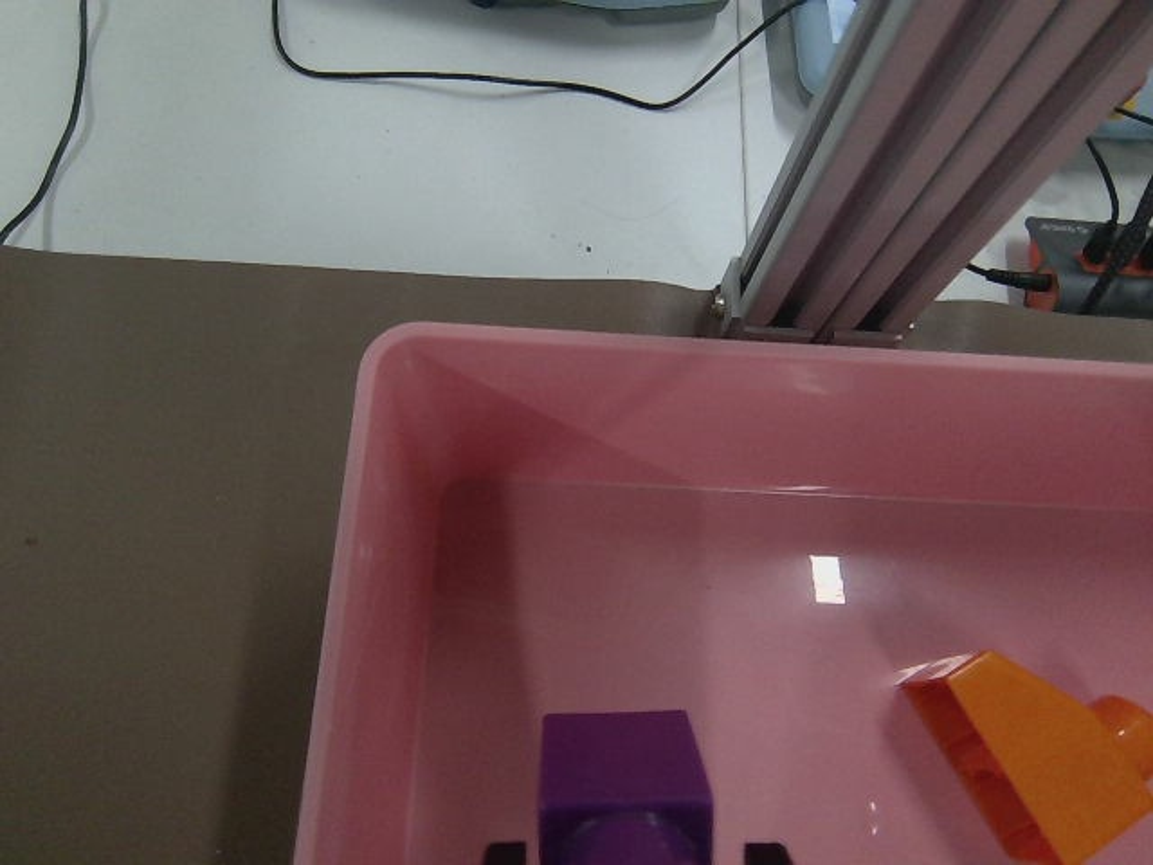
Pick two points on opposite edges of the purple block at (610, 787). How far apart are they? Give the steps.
True size ≈ 2.9 cm
Edges: (541, 787), (708, 787)
Size in pixels = 708 - 541 = 167 px
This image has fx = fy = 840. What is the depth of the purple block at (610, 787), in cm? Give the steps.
Depth = focal length × true size / size in pixels = 840 × 2.9 / 167 = 14.6 cm
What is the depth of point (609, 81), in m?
0.511
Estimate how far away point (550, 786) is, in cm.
14.7
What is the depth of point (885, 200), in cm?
23.5
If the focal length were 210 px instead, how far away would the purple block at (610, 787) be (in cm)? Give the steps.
Depth = focal length × true size / size in pixels = 210 × 2.9 / 167 = 3.6 cm
